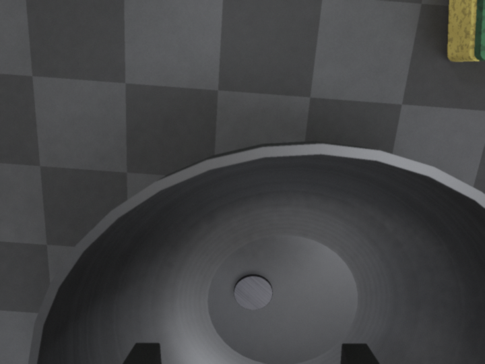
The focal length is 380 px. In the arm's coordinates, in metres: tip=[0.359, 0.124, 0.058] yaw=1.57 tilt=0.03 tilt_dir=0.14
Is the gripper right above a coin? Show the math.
Coin: pixel (252, 292)
Going straight down, the gripper lands at: (249, 274)
Gap right in the picture ≈ 0.002 m
Gap up in the picture ≈ -0.009 m
Picture right, in the arm's axes = (cos(yaw), sin(yaw)) = (cos(1.57), sin(1.57)) = (0.001, 1.000)
Picture up, in the arm's axes = (-sin(yaw), cos(yaw)) = (-1.000, 0.001)
Move = gap right × picture right + gap up × picture up = 0.002 × (0.001, 1.000) + (-0.009) × (-1.000, 0.001) = (0.009, 0.002) m
Target = tip + move = (0.359, 0.124) + (0.009, 0.002) = (0.368, 0.126) m
Length of the move = √(0.009² + 0.002²) = 0.009 m
Lined up (within 0.02 m)? 0.009 < 0.02, so yes
